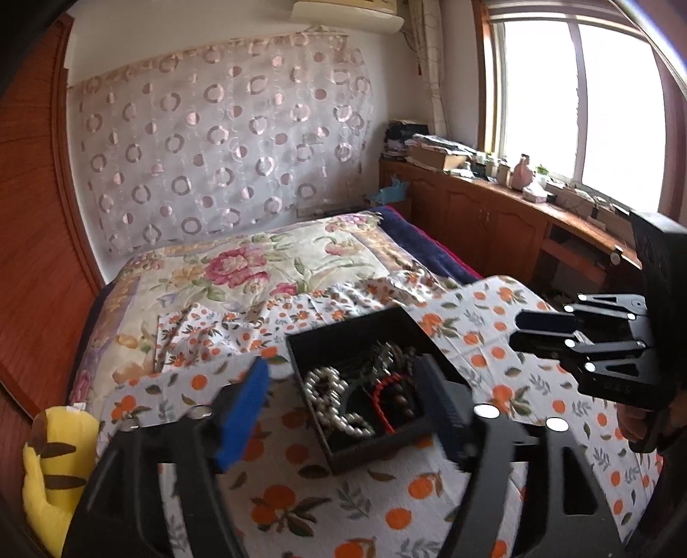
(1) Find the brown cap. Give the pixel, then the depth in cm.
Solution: I can't answer that: there isn't a brown cap in the photo.
(2) black box visible?
Solution: yes
(3) I'd like the distance from the camera to the bed located at <241, 274>.
Solution: The range from the camera to the bed located at <241, 274> is 96.4 cm.
